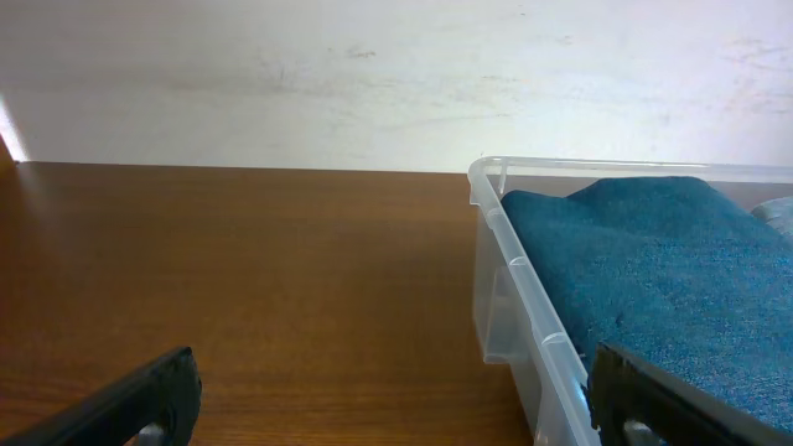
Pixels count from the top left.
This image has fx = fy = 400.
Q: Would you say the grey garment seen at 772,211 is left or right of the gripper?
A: I'm going with right.
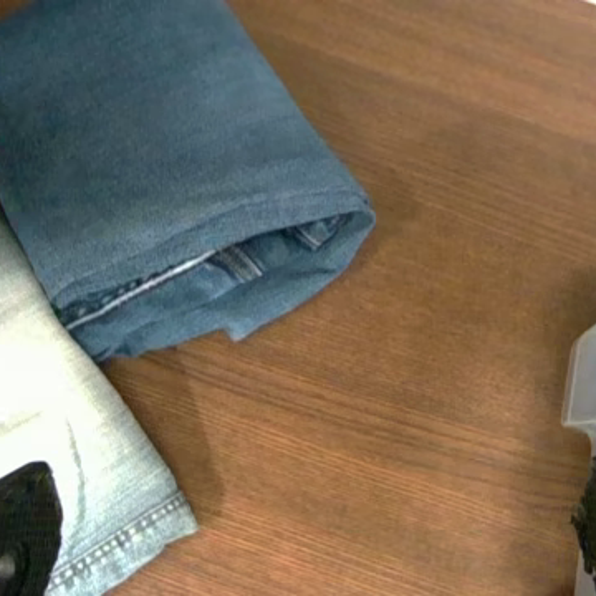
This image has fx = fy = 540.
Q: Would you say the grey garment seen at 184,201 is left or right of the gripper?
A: I'm going with left.
